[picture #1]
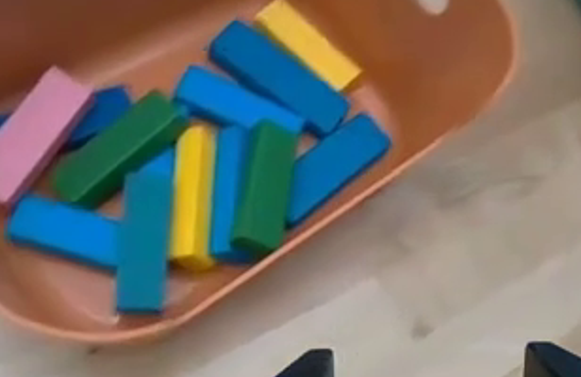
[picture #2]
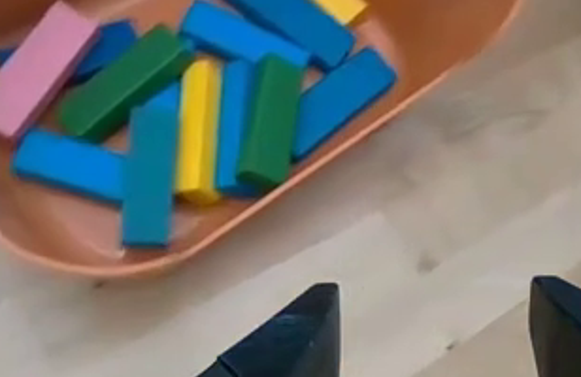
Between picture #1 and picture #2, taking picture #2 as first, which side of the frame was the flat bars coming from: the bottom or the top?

the top

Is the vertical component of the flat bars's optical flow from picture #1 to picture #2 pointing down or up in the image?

up

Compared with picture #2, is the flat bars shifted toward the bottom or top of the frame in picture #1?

bottom

